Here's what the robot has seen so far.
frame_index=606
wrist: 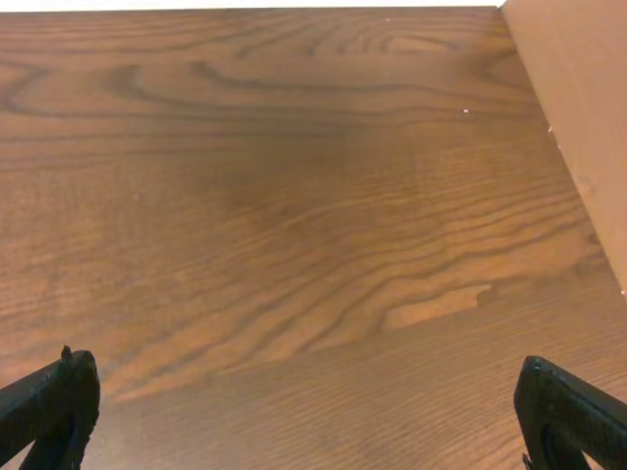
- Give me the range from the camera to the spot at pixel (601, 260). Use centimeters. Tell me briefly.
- Depth: 46.9 centimetres.
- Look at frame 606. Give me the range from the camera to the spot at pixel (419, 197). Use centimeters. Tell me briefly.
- About 42.8 centimetres from the camera.
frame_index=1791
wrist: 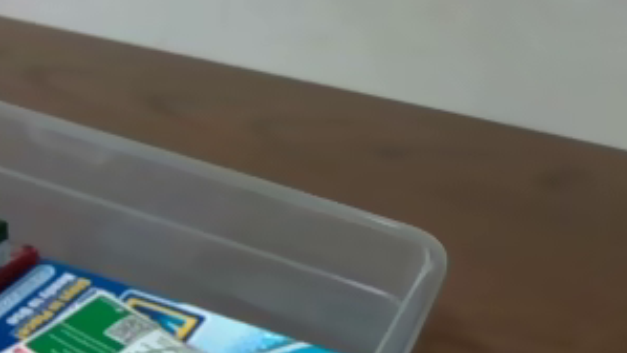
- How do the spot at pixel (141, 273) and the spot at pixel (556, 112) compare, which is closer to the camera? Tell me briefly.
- It looks like the spot at pixel (141, 273) is nearer.
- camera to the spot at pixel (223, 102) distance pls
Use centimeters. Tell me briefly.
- Around 58.5 centimetres.
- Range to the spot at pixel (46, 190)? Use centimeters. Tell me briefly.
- It's 34.4 centimetres away.
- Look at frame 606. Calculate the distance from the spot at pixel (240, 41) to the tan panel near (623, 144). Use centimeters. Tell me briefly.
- Approximately 41.0 centimetres.
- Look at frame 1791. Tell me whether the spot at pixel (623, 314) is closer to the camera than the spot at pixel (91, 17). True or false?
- true
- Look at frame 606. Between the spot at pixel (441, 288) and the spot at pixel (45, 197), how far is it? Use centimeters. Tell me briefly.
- About 35.2 centimetres apart.
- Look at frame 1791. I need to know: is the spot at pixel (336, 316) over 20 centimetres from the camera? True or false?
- true
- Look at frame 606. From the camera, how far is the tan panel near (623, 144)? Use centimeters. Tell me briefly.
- Approximately 44.0 centimetres.
